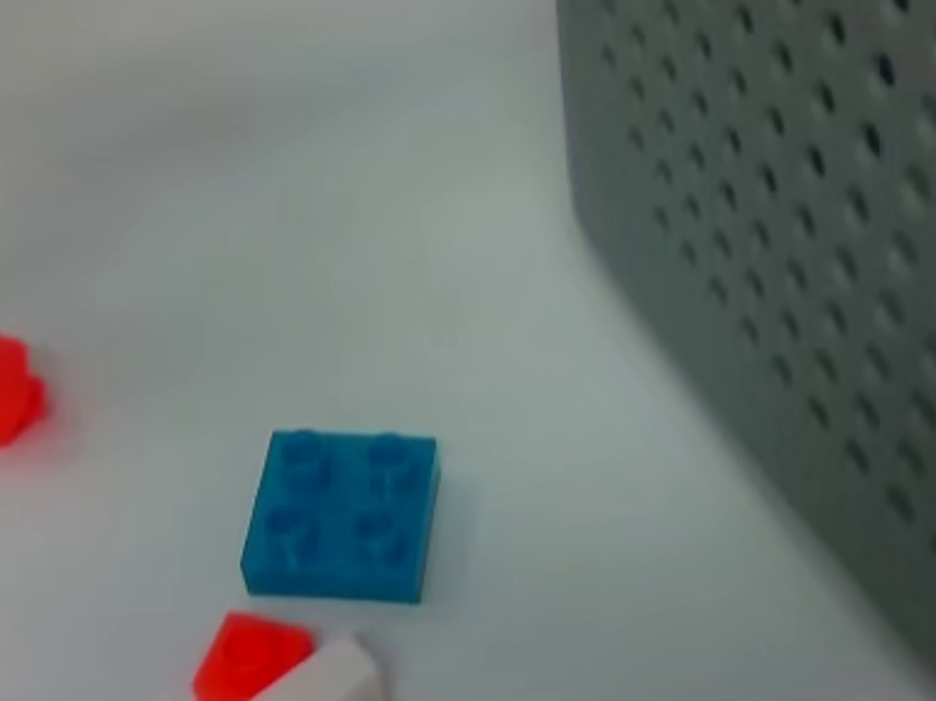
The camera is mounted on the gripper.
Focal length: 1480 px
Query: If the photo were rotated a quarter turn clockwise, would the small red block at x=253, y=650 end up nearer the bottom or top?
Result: Top
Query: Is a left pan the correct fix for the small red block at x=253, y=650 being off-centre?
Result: Yes
